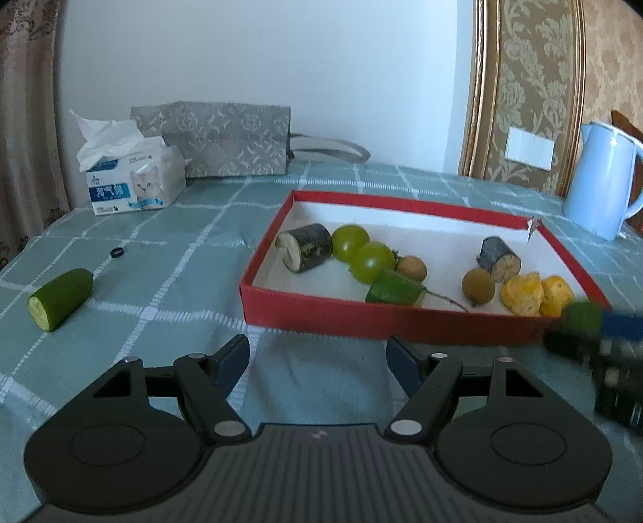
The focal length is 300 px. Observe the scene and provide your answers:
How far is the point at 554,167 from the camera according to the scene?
0.65 metres

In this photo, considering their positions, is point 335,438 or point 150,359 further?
point 150,359

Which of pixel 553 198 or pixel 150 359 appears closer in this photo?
pixel 150 359

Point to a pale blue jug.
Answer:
[603, 181]

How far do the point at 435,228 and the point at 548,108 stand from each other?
0.67 m

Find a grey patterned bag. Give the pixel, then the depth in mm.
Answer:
(225,139), 452 mm

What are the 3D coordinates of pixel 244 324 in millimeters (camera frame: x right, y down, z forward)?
(-52, 39, 201)

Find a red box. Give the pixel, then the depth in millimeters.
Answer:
(318, 314), 186 millimeters

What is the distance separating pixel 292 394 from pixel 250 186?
0.36 metres

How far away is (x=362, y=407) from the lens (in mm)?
152

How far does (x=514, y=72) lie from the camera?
1.719ft

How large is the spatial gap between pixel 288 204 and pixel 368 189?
0.604ft

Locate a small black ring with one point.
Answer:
(117, 252)

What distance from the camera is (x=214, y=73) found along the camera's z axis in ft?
2.09

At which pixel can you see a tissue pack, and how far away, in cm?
(133, 181), 33.6 cm

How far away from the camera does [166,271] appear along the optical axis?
0.25 m

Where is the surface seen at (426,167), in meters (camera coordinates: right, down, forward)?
(0.299, -0.281, 0.770)

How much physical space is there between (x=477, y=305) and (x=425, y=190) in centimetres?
30.1

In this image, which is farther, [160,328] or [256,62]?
[256,62]

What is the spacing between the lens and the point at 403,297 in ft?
0.61

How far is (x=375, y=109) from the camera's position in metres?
0.69

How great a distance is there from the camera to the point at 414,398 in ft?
0.24
